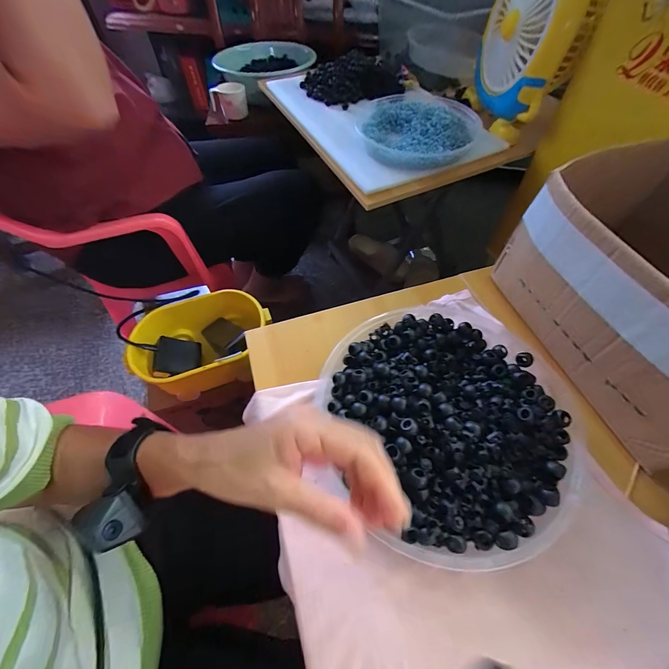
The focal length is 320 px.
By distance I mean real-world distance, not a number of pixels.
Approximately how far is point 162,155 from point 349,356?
1.576 ft

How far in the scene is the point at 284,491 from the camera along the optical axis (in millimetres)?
185

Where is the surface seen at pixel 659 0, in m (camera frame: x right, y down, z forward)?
(0.395, -0.406, 0.384)

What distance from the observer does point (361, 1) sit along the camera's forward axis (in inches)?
45.24

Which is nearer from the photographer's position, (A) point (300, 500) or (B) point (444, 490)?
(A) point (300, 500)

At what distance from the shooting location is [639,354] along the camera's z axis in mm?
255

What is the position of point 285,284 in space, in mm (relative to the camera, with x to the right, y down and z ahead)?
(-139, -141, 897)

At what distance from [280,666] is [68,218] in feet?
2.31

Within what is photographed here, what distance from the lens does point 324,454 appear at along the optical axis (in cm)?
19.1

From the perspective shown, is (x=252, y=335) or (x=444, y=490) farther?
(x=252, y=335)

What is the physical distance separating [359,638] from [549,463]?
199mm

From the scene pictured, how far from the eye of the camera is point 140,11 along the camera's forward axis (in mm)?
1270

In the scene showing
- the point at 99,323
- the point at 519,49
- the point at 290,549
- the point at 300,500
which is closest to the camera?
the point at 300,500

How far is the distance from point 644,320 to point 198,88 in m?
1.77

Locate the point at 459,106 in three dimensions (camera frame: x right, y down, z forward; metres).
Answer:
(0.252, -0.458, 0.635)

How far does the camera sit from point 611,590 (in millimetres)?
242

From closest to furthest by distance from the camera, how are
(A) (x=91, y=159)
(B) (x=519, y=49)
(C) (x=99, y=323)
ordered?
1. (A) (x=91, y=159)
2. (B) (x=519, y=49)
3. (C) (x=99, y=323)

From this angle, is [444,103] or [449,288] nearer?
[449,288]

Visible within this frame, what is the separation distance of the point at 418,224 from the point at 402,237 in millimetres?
75

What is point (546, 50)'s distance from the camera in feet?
1.66

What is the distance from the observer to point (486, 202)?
1.06 metres

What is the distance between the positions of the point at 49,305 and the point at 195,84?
1.10 metres

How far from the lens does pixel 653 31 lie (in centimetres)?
39.9
